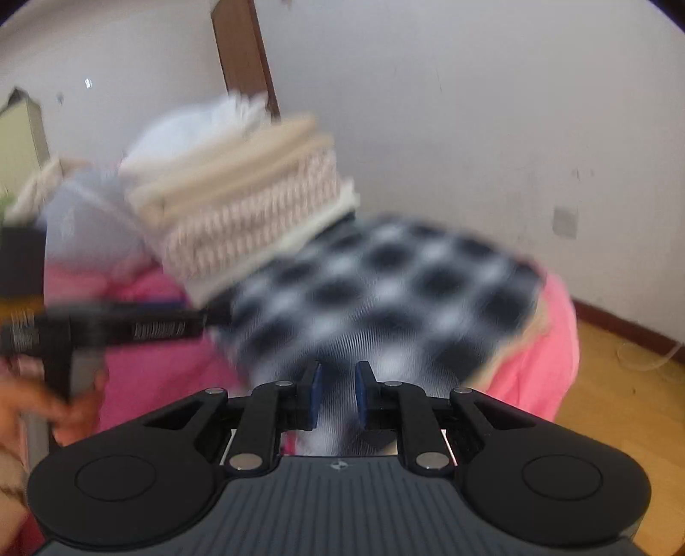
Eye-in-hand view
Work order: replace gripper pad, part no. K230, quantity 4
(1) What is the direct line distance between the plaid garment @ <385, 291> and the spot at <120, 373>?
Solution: 29.8 centimeters.
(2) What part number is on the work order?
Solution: The part number is K230.
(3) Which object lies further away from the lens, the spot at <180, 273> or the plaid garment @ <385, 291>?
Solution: The spot at <180, 273>.
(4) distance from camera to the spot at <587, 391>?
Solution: 64.8 centimeters.
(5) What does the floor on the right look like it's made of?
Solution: Wood or wood-look laminate
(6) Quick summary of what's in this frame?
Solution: A black two-jaw gripper is in front of a black and white checked cloth item on a pink surface, with a stack of folded fabrics and a hand holding another device to the left.
